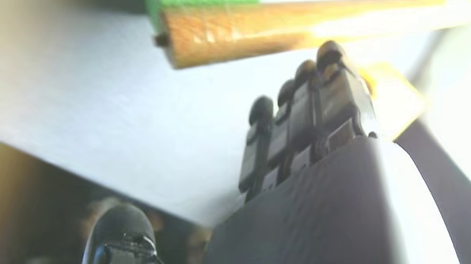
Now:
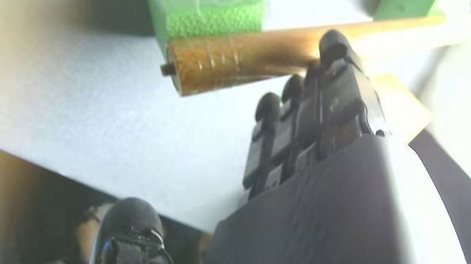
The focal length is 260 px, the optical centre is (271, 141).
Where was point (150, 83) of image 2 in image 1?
[143, 65]
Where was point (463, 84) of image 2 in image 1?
[460, 72]
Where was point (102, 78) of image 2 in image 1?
[94, 59]
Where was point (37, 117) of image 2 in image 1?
[27, 99]
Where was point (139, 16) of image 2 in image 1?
out of view
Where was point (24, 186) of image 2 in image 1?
[14, 173]
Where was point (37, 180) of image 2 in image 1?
[28, 167]
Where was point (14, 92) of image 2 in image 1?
[2, 72]
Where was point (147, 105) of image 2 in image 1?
[141, 89]
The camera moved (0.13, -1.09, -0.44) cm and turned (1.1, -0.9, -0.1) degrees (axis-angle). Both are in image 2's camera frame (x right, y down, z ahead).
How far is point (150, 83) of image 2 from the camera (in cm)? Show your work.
In image 1: (143, 65)
Lens distortion: small
With the camera's turn undone = (143, 65) rotated by (-1.1, 0.9, 0.1) degrees = (149, 71)
Shift in y = 71 - 83 = -12 px
Pixels from centre = 71 - 141 = -70 px
Depth = (focal length · move down - pixels from centre · move ahead) / shift = (260 · (-1.09) - (-70) · (-0.44)) / (-12) = (-283.4 - 30.8) / (-12) = -314.2 / (-12) = 26.2 cm
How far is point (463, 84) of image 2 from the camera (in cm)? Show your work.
In image 1: (460, 72)
Lens distortion: small
With the camera's turn undone = (460, 72) rotated by (-1.1, 0.9, 0.1) degrees = (465, 77)
Shift in y = 77 - 84 = -7 px, too small to triangulate
Depth by eye ≈ 47.1 cm
